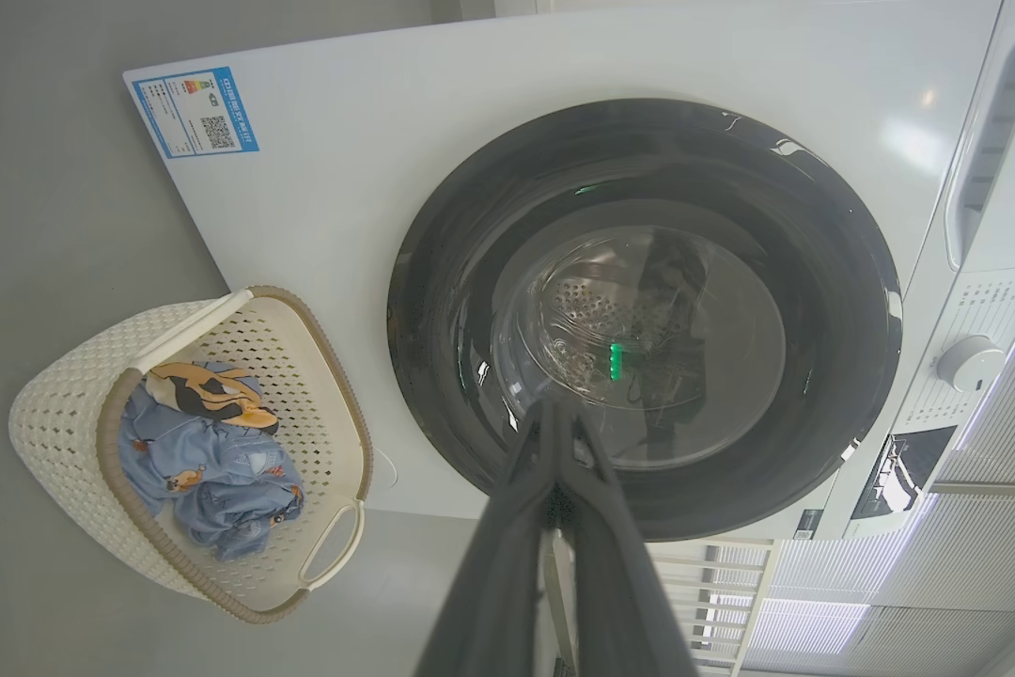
Which edge should a side-to-side scan start from, right or left, if the blue label located at <191, 102> is meant to come ahead of the knob located at <972, 360>?
(A) right (B) left
B

Counting the blue label located at <191, 102> and the knob located at <972, 360>, how many lie further right in the image than the knob located at <972, 360>: one or none?
(A) one (B) none
B

Sliding a ruler held flat across the picture from its top edge downward, which of the knob located at <972, 360> or the blue label located at <191, 102> does the ruler reach first?
(A) the blue label (B) the knob
A

